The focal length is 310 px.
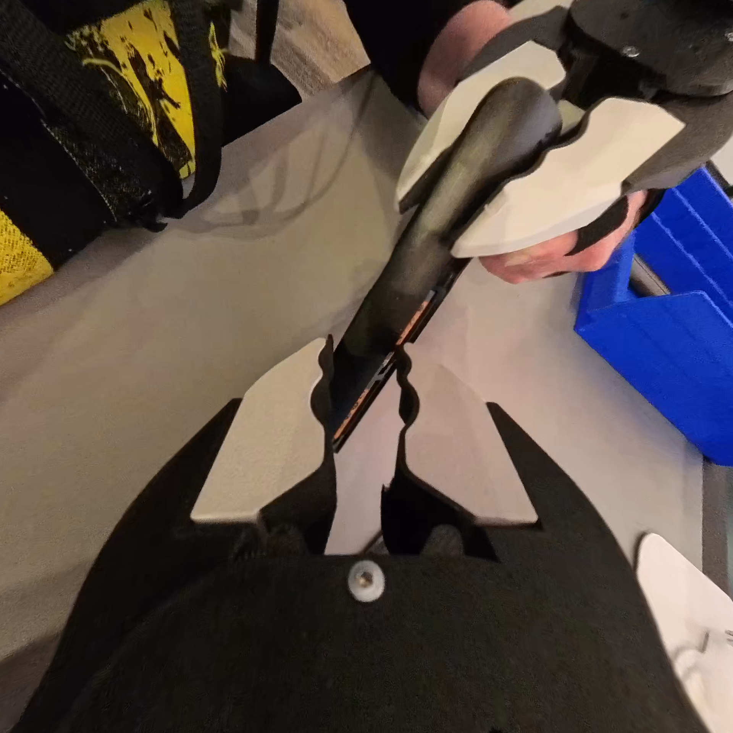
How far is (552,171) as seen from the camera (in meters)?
0.101

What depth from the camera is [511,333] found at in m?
0.288

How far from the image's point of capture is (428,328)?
0.248m

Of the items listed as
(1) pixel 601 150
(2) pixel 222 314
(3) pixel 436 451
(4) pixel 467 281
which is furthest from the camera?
(4) pixel 467 281

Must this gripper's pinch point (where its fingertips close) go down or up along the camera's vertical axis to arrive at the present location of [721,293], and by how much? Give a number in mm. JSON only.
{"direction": "up", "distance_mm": 85}

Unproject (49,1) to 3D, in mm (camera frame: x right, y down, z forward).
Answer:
(-107, -123, 104)

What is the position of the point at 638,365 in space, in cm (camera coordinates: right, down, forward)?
(28.4, -0.1, 32.2)

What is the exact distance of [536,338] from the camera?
11.86 inches

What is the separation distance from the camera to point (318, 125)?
0.256 meters

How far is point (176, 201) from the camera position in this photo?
5.92 inches

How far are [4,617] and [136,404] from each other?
0.089 metres

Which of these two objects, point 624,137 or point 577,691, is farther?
point 624,137

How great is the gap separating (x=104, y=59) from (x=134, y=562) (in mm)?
181

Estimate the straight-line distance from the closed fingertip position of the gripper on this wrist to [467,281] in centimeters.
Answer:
18.0

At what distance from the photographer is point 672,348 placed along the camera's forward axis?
285 millimetres

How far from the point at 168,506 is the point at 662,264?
0.572 metres

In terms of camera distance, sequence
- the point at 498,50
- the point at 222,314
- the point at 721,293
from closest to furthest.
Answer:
the point at 498,50 < the point at 222,314 < the point at 721,293

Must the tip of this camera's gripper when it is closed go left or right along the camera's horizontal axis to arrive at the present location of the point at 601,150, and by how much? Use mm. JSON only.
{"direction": "right", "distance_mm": 80}

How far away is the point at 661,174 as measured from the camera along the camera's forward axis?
0.337ft

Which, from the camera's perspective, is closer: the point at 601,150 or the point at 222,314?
the point at 601,150

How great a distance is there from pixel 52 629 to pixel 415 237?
0.210 meters

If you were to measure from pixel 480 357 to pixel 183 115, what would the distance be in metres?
0.249

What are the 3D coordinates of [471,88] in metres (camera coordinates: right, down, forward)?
(0.040, -0.107, 0.118)

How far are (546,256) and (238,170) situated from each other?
0.673 feet

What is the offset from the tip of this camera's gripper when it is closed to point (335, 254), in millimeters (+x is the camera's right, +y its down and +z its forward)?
(-23, -75, 85)

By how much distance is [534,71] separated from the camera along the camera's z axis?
0.396ft

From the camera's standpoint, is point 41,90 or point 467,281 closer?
point 41,90
